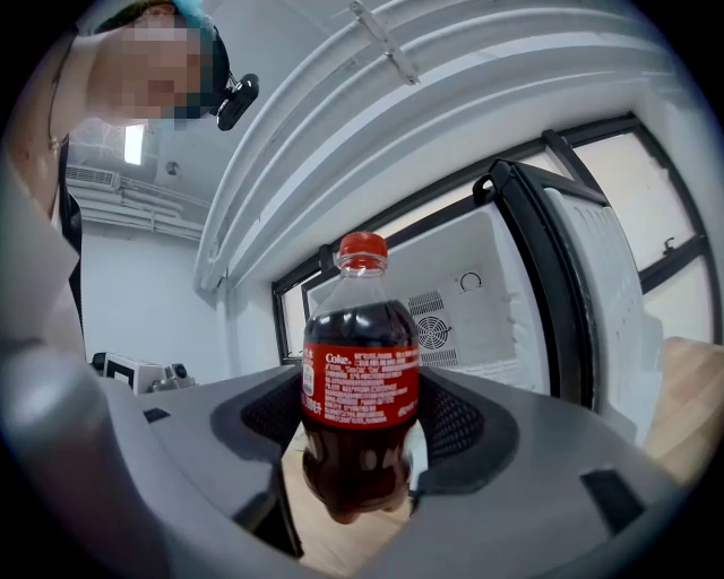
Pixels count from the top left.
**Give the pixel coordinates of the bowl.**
No bowl in this image

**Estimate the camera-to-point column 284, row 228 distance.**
129.7 centimeters

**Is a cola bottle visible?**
Yep

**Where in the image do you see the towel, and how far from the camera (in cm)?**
Not in view

